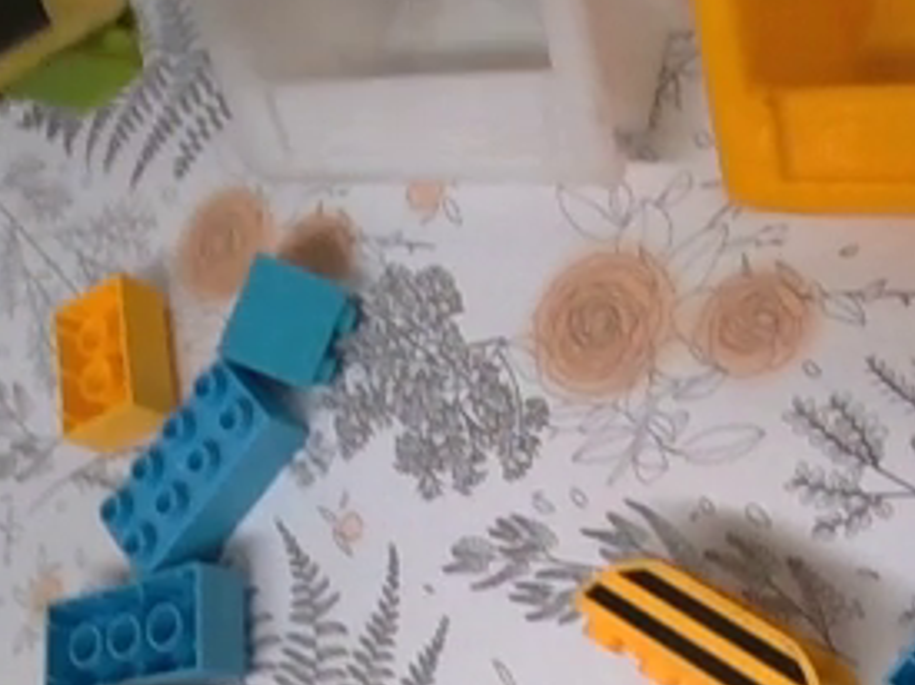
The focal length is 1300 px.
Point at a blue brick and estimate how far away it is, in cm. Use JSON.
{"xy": [231, 437], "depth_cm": 37.6}
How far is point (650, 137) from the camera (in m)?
0.345
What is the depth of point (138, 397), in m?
0.402
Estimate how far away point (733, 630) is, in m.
0.268
